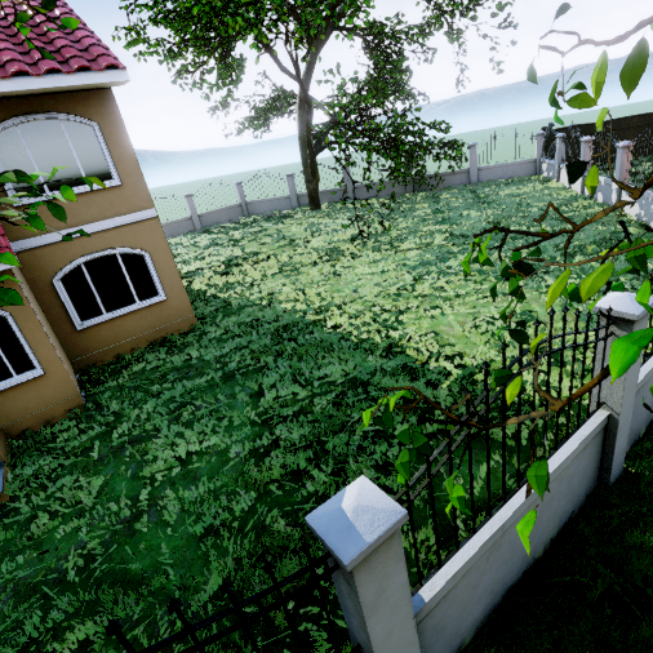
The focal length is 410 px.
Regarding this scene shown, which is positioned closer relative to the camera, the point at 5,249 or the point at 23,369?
the point at 5,249

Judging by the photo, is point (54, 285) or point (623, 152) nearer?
point (54, 285)

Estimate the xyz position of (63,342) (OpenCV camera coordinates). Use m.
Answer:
(-6.39, 0.40, 10.47)

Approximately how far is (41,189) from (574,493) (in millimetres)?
11512

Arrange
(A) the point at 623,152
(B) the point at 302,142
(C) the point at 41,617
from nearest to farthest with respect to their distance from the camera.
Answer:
(C) the point at 41,617
(A) the point at 623,152
(B) the point at 302,142

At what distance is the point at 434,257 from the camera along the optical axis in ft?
45.4

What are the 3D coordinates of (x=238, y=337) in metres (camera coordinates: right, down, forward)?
(-2.30, 0.29, 11.03)

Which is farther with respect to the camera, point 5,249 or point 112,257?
point 112,257

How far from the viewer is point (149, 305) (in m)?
11.4

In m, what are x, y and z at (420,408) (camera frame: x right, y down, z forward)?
(1.68, 1.46, 7.23)

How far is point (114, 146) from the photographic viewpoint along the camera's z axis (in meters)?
10.0

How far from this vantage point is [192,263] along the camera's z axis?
18.7m

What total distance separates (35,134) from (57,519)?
785cm

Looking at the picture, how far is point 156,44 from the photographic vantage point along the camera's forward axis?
20.1m

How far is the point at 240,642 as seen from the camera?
14.7 feet

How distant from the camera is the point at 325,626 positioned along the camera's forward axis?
442 centimetres

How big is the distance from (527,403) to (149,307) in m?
9.50

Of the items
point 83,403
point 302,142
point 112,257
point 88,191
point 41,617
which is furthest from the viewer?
point 302,142

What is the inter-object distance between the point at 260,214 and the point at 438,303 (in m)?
20.1

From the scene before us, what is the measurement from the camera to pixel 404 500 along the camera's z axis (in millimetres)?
5609

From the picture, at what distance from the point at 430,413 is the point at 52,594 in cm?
571

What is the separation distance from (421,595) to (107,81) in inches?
428

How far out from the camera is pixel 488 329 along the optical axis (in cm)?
882
